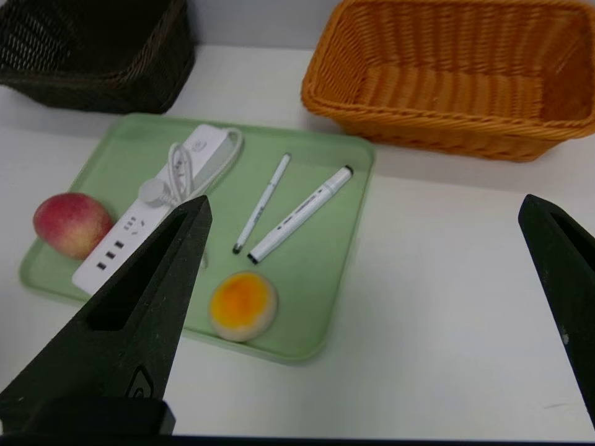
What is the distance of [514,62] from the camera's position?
1.481 feet

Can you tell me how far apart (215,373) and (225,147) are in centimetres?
25.3

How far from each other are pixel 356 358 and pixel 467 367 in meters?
0.096

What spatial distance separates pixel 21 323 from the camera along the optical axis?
1.509 ft

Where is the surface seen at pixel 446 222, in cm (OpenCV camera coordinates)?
(15.2, -0.1, 39.7)

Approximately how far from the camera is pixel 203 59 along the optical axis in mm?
602

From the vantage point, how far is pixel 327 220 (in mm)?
428

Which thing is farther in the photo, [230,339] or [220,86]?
[220,86]

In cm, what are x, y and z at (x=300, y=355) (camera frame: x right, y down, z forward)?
(0.4, 12.2, 37.0)

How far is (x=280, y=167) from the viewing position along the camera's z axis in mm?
465

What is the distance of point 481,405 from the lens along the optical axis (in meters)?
0.317

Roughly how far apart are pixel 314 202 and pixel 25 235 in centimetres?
36.5

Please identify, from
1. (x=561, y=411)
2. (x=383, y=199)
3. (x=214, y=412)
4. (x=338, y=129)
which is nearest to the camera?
(x=561, y=411)

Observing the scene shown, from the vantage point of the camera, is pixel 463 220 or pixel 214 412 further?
pixel 463 220

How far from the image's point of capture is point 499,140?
0.374 metres

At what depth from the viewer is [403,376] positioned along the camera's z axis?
34.1cm

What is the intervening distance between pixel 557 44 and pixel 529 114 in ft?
0.254

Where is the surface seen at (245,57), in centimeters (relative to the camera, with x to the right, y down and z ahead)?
(-7.4, -23.8, 58.4)

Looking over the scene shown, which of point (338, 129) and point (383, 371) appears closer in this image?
point (383, 371)

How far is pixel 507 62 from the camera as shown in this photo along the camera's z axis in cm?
45.4

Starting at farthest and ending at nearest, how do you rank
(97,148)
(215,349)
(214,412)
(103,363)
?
(97,148)
(215,349)
(214,412)
(103,363)

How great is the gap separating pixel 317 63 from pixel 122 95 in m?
0.261

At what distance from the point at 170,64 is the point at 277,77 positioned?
0.141 m
